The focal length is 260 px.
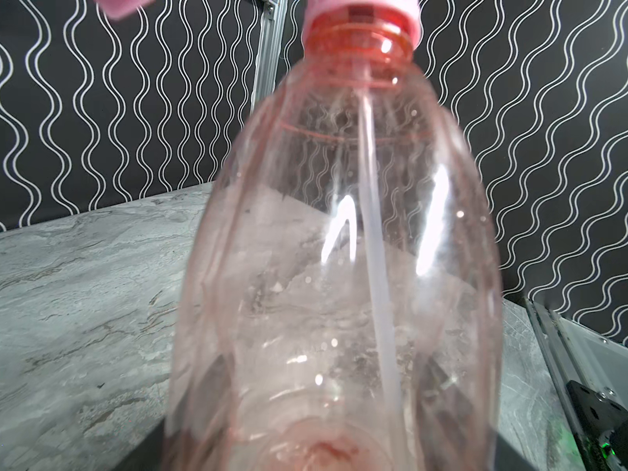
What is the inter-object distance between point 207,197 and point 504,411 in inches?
21.71

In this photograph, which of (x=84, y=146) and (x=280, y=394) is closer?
(x=280, y=394)

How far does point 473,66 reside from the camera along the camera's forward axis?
1.463ft

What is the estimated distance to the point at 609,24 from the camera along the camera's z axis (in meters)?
0.357

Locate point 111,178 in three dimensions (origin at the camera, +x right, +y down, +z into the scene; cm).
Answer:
(-32.1, -8.5, 43.2)

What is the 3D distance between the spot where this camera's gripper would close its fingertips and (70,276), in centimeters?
35.4

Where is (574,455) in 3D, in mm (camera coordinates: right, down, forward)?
(287, 226, 287)

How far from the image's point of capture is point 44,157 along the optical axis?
0.356 meters

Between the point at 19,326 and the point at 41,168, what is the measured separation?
0.208 meters

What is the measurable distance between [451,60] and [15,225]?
27.91 inches

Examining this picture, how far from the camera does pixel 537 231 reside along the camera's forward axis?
48.9 cm

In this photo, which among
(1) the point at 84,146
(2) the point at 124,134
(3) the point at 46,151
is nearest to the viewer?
(3) the point at 46,151

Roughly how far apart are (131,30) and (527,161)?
0.673 meters

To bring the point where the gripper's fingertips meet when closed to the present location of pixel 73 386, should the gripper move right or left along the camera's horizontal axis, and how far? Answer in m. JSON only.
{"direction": "left", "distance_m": 0.200}

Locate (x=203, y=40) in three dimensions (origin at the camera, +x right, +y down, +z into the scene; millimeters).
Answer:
(-198, -328, 468)

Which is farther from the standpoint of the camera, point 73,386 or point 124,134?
point 124,134

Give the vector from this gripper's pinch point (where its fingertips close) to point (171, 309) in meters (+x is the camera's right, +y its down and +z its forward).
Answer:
(-0.167, 0.032, 0.216)

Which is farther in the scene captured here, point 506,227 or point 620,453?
point 506,227

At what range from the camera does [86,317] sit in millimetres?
281

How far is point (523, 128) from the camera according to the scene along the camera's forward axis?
44.4cm

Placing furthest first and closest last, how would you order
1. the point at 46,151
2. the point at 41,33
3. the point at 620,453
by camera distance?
the point at 46,151
the point at 41,33
the point at 620,453

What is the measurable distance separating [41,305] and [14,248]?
0.341 ft

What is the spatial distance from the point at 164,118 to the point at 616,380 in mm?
843

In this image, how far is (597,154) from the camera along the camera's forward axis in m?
0.414

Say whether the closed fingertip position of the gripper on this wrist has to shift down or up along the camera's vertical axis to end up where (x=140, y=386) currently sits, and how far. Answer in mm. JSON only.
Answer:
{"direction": "down", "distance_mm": 76}

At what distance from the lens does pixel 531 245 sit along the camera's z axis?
19.76 inches

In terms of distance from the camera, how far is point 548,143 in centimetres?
43.6
